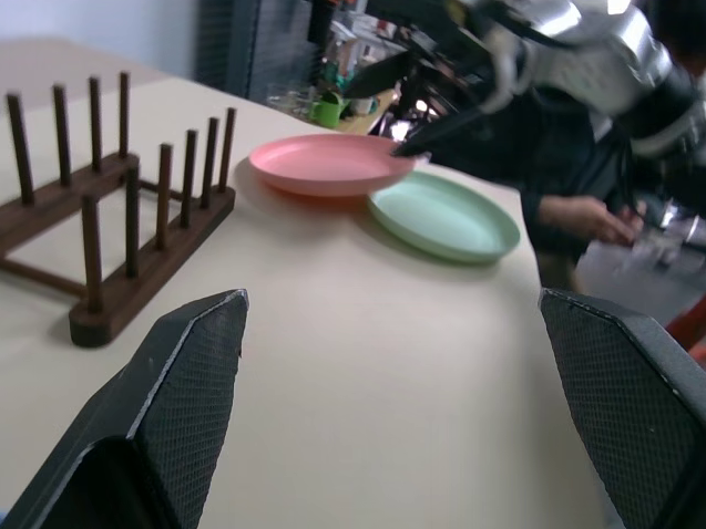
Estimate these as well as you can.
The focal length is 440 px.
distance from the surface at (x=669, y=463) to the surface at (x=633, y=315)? About 2.4cm.
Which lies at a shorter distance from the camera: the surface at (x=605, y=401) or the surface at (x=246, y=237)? The surface at (x=605, y=401).
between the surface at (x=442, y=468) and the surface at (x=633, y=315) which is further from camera The surface at (x=442, y=468).
